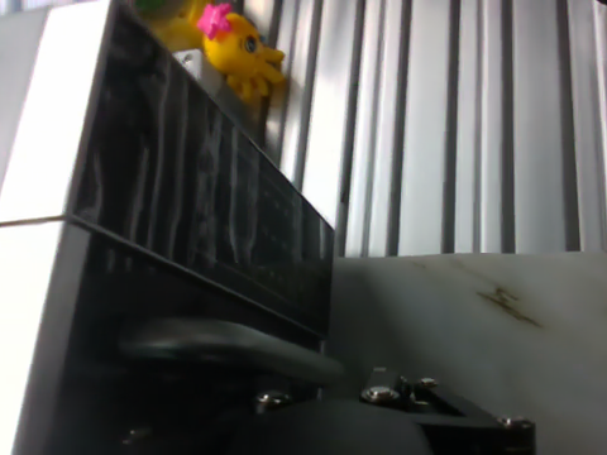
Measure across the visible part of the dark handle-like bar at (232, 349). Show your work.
Actual size ~ 1.4 cm
Endpoints: (230, 364), (236, 324)
Size in pixels = sqrt((236 - 230)**2 + (364 - 324)**2) = 40 px
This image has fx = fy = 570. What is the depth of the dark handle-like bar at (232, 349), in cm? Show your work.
Depth = focal length * actual size / size in pixels = 570 * 1.4 / 40 = 19.9 cm
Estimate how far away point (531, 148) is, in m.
0.41
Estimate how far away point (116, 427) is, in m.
0.18
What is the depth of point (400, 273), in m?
0.40
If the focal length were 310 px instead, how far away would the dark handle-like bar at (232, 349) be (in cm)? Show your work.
Depth = focal length * actual size / size in pixels = 310 * 1.4 / 40 = 10.8 cm
